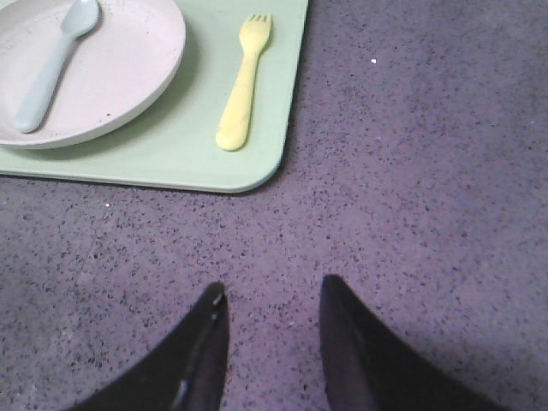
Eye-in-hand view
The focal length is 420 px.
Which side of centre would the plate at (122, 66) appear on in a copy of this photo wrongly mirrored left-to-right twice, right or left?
left

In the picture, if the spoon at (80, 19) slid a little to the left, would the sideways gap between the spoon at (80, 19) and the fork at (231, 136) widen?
yes

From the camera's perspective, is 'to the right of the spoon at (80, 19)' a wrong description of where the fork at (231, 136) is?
no

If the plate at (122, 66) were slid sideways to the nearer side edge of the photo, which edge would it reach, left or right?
left

